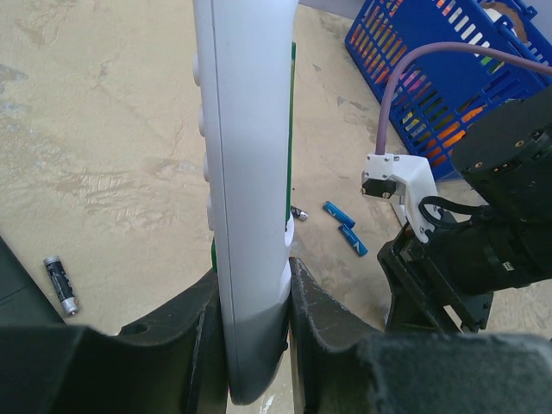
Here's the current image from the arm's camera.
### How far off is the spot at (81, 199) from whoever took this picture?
26.9 cm

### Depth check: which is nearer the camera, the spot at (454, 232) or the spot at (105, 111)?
the spot at (454, 232)

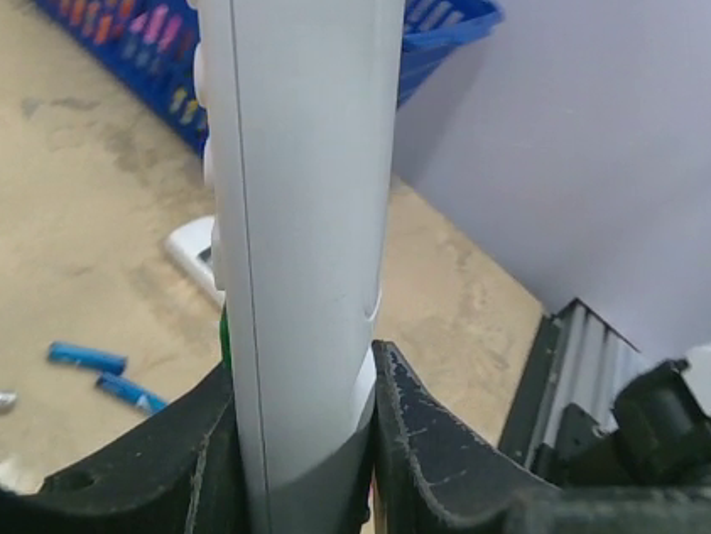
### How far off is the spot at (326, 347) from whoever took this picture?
8.7 cm

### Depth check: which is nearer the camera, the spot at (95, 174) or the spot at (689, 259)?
the spot at (95, 174)

